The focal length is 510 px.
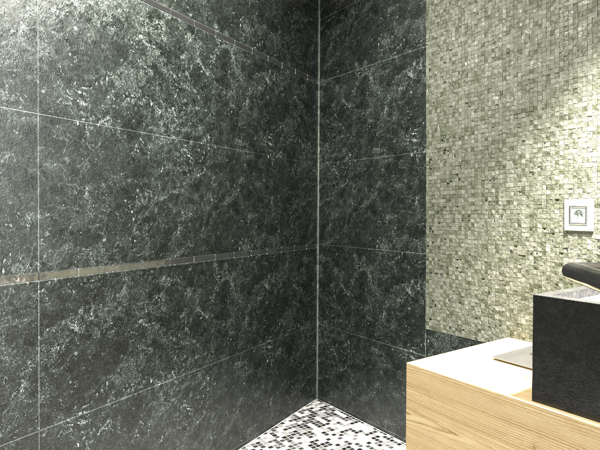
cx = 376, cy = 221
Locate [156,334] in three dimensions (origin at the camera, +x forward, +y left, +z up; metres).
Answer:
(2.25, 0.97, -0.50)

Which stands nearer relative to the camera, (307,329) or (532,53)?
(532,53)

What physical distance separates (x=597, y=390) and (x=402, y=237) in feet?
5.27

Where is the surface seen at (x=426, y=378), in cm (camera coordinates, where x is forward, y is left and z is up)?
(186, -18, -57)

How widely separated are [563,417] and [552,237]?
0.90m

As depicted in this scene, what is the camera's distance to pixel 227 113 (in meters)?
2.66

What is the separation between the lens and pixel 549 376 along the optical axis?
1503 millimetres

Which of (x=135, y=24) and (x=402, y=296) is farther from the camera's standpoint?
(x=402, y=296)

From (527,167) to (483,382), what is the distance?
1.01 meters

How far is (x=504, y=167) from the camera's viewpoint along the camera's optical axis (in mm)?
2358

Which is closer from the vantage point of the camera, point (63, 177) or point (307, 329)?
point (63, 177)

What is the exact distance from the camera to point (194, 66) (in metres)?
2.44

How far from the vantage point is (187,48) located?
240 cm

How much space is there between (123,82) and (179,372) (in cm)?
131

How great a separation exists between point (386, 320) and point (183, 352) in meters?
1.13

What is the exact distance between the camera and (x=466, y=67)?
253 centimetres

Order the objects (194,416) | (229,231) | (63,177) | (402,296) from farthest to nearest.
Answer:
(402,296) → (229,231) → (194,416) → (63,177)

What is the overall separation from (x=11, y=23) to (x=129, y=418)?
1538 millimetres

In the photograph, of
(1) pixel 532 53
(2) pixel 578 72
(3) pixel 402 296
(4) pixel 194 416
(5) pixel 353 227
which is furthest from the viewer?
(5) pixel 353 227

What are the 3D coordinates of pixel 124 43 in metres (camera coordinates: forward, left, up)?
(2.08, 1.02, 0.72)

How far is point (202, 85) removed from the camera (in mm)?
2489

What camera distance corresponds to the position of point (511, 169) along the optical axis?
233 cm

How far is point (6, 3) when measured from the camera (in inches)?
65.3
